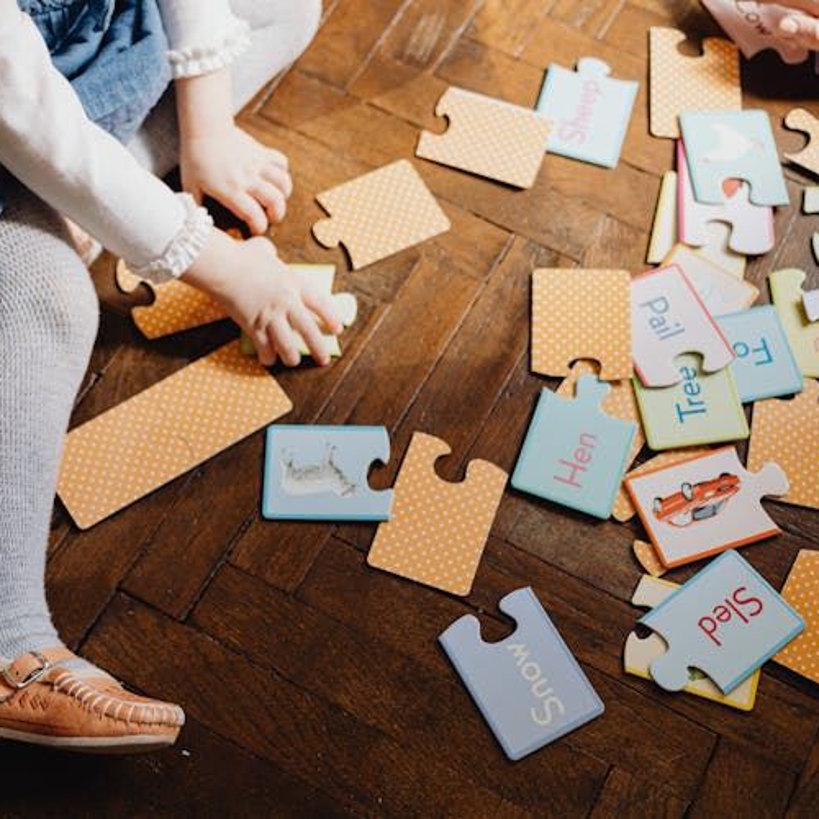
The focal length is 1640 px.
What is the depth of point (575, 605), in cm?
98.7
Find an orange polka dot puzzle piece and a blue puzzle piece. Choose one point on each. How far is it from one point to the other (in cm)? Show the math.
Orange polka dot puzzle piece: pixel (438, 520), depth ≈ 99.7 cm
Blue puzzle piece: pixel (523, 677), depth ≈ 96.6 cm
Gap in the image plane ≈ 10.3 cm
Depth gap = 99.7 − 96.6 = 3.1 cm
Total distance = √(gap in the image plane² + depth gap²) = √(10.3² + 3.1²) = 10.8 cm
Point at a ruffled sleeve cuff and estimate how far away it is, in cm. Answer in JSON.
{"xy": [180, 244], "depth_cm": 97.4}
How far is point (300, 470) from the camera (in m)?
1.01
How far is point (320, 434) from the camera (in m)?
1.01
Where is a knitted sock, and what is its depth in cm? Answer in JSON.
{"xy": [15, 423], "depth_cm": 94.4}
